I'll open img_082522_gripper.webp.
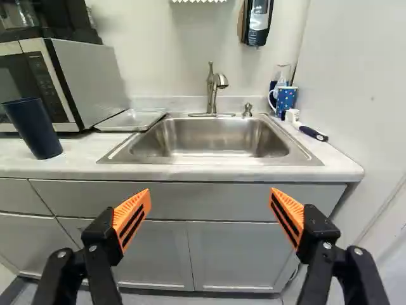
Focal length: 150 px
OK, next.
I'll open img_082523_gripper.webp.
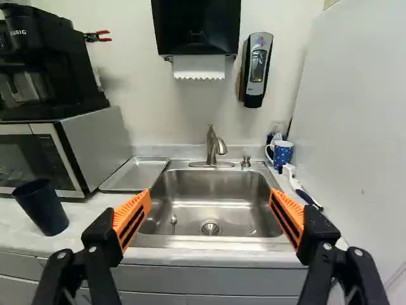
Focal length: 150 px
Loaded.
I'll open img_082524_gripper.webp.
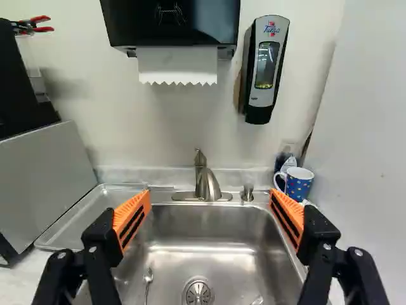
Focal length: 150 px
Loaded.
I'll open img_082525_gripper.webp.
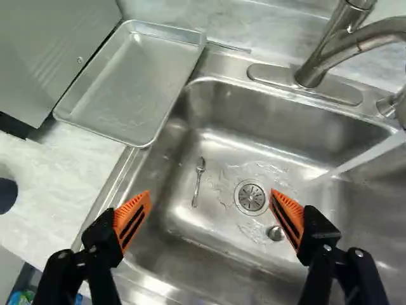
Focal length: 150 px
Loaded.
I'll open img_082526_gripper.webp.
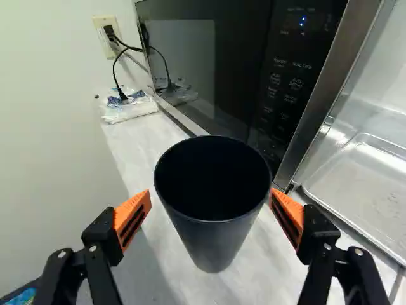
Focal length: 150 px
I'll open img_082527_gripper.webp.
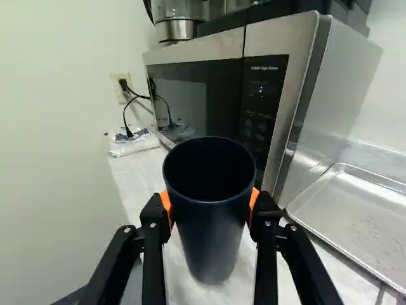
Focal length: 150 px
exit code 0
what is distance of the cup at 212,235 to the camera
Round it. 12 cm
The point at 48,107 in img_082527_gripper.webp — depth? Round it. 50 cm
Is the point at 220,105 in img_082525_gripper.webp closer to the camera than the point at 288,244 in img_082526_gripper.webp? no
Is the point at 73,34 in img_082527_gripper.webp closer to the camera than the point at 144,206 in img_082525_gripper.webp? no
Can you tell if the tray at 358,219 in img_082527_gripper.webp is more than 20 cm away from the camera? yes
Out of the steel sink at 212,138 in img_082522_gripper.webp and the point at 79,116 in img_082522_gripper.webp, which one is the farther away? the steel sink at 212,138 in img_082522_gripper.webp
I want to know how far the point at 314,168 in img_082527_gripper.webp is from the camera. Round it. 33 cm
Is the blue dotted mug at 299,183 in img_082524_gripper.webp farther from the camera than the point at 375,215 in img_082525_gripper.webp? yes
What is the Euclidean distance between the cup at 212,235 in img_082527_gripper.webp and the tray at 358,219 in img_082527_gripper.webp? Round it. 38 cm
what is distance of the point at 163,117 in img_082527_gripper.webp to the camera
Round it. 51 cm
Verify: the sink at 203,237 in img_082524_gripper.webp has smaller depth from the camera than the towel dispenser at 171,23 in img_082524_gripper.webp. no
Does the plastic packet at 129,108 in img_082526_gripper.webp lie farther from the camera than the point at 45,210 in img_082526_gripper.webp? no
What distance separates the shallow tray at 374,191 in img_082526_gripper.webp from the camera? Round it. 29 cm
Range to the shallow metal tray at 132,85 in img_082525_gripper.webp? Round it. 36 cm
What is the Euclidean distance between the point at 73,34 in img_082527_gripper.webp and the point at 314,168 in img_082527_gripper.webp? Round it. 80 cm
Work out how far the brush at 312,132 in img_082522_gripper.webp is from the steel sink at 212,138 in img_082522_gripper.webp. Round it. 46 cm
